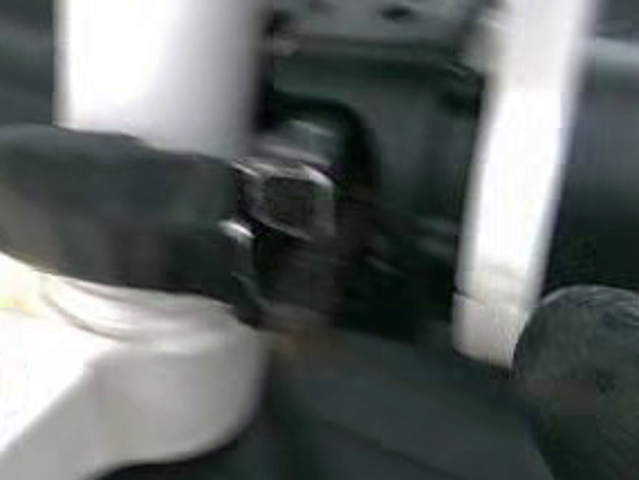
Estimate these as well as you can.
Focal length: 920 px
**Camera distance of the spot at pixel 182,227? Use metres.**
It's 0.136 m away.

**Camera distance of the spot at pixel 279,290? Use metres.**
It's 0.138 m away.

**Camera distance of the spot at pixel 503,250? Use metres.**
It's 0.129 m away.

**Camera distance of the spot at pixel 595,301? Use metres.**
It's 0.093 m away.

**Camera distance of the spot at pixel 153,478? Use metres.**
It's 0.214 m away.

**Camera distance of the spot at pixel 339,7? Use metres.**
It's 0.146 m away.

